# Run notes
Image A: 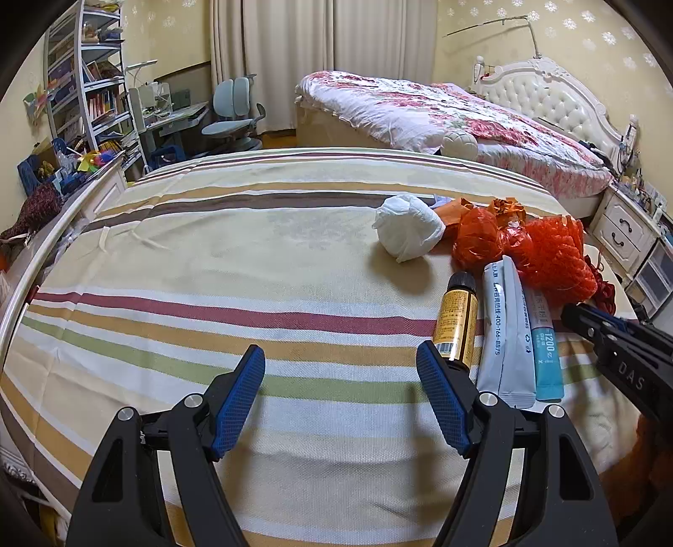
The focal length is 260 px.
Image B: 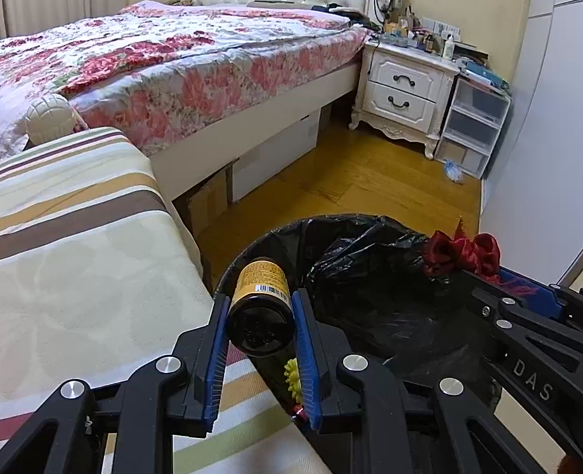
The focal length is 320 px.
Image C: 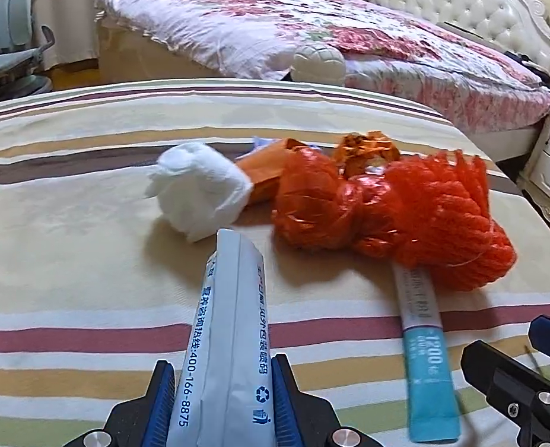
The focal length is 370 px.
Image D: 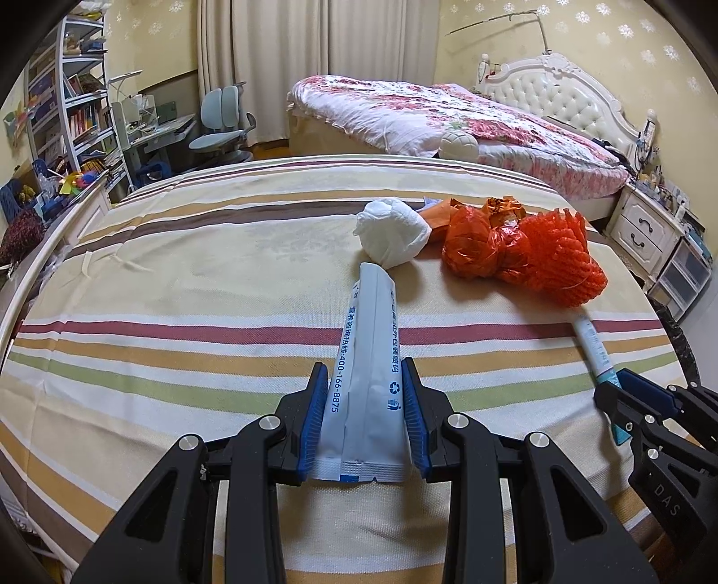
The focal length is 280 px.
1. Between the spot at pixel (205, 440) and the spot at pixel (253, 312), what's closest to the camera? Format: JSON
{"value": "spot at pixel (205, 440)"}
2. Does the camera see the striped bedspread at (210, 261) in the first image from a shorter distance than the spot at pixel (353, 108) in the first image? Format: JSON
{"value": true}
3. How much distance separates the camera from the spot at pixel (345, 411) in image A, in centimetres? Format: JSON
{"value_cm": 11.4}
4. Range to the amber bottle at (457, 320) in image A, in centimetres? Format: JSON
{"value_cm": 12.7}
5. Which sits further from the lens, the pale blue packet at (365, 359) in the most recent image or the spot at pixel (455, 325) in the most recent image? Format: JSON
{"value": "spot at pixel (455, 325) in the most recent image"}
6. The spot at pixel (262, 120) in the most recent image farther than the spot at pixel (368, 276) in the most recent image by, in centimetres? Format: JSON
{"value_cm": 197.6}
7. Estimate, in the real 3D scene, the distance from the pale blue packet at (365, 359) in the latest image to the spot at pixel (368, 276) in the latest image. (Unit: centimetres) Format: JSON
{"value_cm": 3.7}
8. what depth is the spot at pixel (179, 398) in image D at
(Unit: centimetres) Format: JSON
{"value_cm": 11.8}
